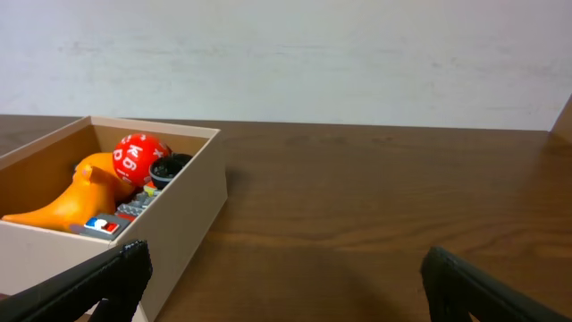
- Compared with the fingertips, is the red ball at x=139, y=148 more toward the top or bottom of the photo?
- Top
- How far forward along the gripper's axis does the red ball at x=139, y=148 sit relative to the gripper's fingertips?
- Approx. 222 millimetres
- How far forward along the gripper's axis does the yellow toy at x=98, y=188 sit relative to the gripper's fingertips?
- Approx. 184 millimetres
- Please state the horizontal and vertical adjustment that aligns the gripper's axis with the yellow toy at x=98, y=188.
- Left 191 millimetres and down 78 millimetres
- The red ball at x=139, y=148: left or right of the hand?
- Left
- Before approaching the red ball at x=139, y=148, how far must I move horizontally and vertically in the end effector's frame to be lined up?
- Left 160 millimetres and down 50 millimetres
